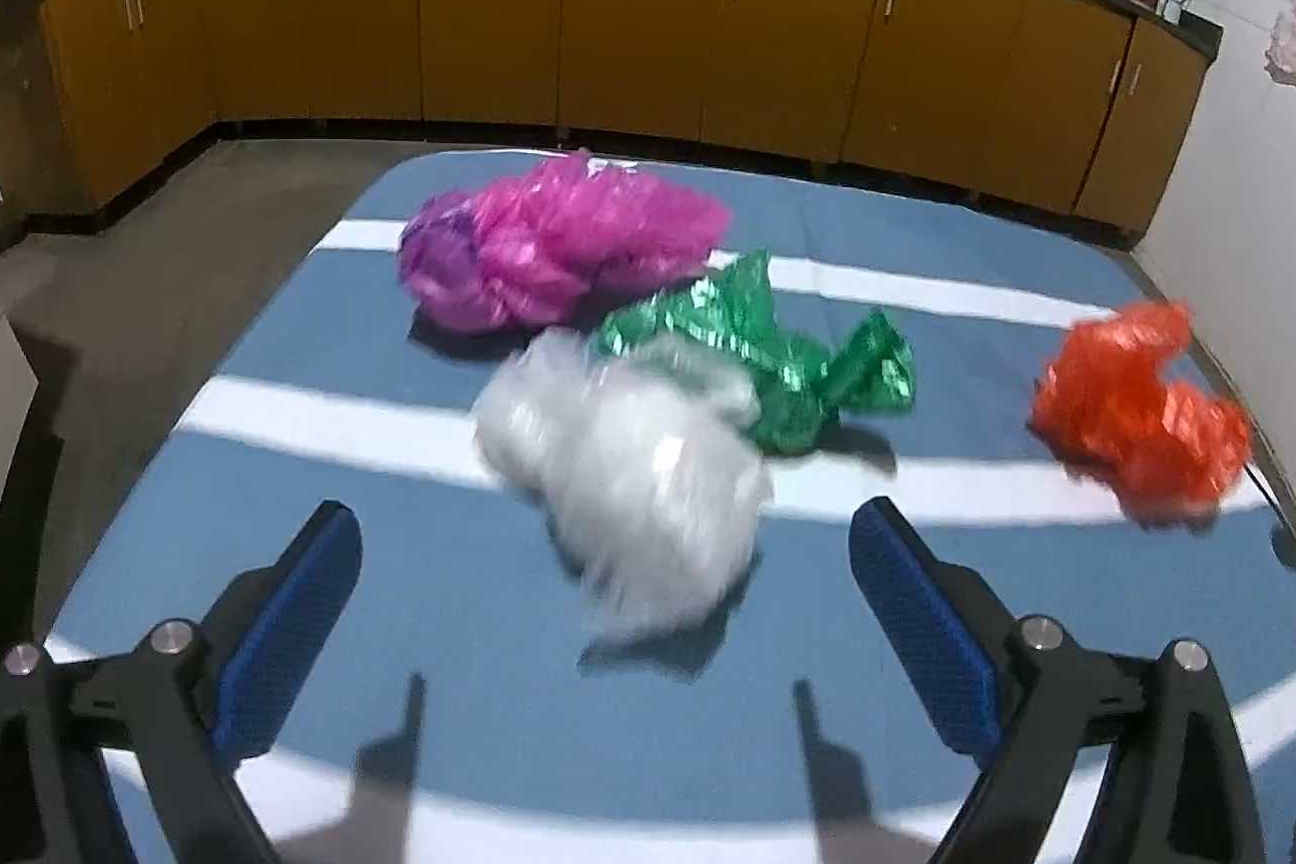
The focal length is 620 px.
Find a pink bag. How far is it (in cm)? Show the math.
Pixel: (513, 253)
Endpoints: (408, 289), (699, 192)
Apparent size = sqrt((699 - 408)^2 + (289 - 192)^2) = 307 px
Real size ≈ 12.6 cm
Depth = focal length * real size / apparent size = 620 * 12.6 / 307 = 25.4 cm
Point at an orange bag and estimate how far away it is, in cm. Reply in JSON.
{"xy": [1114, 393], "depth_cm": 18.0}
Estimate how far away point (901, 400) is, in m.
0.191
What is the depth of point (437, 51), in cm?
141.6
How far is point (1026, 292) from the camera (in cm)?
31.2
